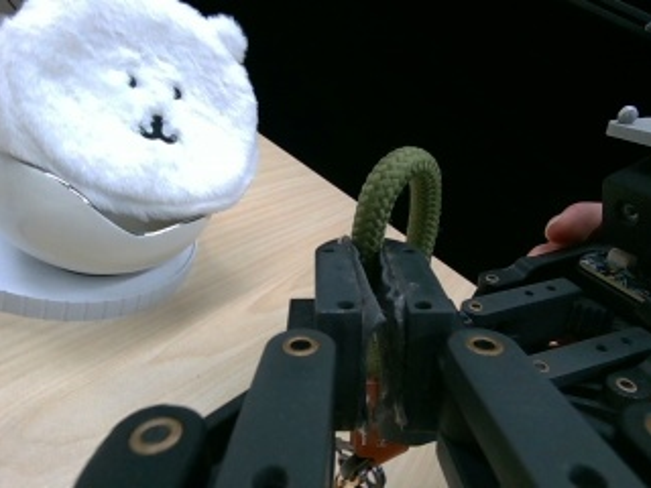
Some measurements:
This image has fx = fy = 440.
Let me check the distance from pixel column 1, row 415 to pixel column 405, row 259. In inches, please.
Roughly 8.1 inches

What is the depth value of pixel column 141, row 275 in inches?
Roughly 11.3 inches

Depth-wise, pixel column 405, row 259 or pixel column 507, row 395: which comes first?
Pixel column 507, row 395

What's the depth of pixel column 206, row 198 in this frame in inches?
Roughly 10.2 inches

How far into the scene is pixel column 1, row 415, counting from the camera in inches?
Roughly 7.9 inches

I want to know how far pixel column 283, row 169 is from the camera. In inches, please.
Roughly 21.7 inches

